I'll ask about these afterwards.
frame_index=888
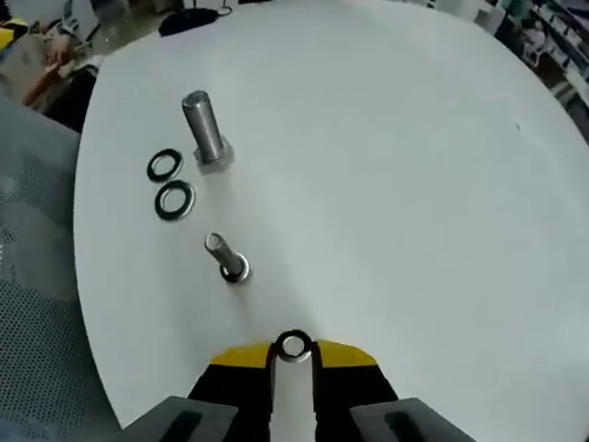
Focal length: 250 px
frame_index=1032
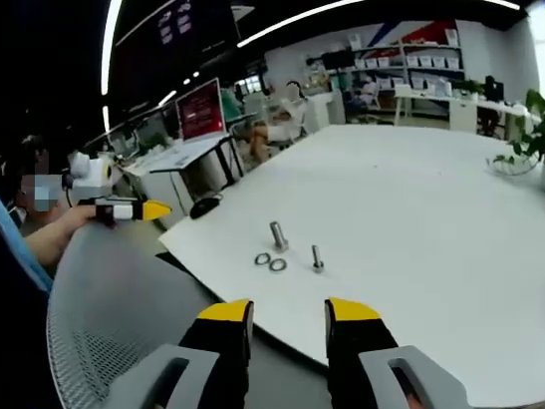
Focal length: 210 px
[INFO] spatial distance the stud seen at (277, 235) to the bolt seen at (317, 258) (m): 0.10
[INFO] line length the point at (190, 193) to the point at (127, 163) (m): 2.26
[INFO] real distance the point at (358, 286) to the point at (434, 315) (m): 0.14
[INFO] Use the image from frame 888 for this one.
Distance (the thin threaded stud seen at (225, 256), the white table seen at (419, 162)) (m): 0.20
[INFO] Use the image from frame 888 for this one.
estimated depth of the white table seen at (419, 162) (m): 0.22
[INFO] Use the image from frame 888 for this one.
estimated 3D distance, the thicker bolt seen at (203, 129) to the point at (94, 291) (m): 0.16
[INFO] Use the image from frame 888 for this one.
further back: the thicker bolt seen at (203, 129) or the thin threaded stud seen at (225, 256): thicker bolt
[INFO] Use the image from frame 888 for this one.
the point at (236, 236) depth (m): 0.18
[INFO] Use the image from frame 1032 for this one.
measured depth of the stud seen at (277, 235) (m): 0.42
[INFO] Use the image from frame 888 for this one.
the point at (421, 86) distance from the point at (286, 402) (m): 0.38
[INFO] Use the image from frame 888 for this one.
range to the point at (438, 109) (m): 0.26
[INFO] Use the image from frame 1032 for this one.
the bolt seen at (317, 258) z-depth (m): 0.35
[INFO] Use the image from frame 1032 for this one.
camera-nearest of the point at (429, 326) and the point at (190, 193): point at (429, 326)
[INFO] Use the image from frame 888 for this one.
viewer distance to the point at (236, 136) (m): 0.22
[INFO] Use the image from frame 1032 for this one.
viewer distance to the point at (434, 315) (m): 0.21
